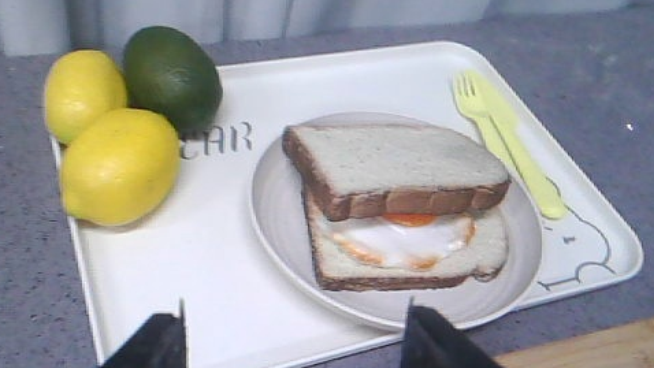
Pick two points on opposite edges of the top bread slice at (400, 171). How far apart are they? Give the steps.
Real span ≈ 14.0 cm
Edges: (300, 173), (506, 169)
Span in pixels = sqrt((506 - 300)^2 + (173 - 169)^2) = 206 px
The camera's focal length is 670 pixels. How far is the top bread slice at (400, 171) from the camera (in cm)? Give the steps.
Distance from the camera = focal length * real span / span in pixels = 670 * 14.0 / 206 = 45.5 cm
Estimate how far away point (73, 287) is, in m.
0.406
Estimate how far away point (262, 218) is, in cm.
44.7
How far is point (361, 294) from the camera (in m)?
0.421
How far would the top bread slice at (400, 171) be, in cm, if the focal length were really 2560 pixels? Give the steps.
Distance from the camera = focal length * real span / span in pixels = 2560 * 14.0 / 206 = 174.0 cm
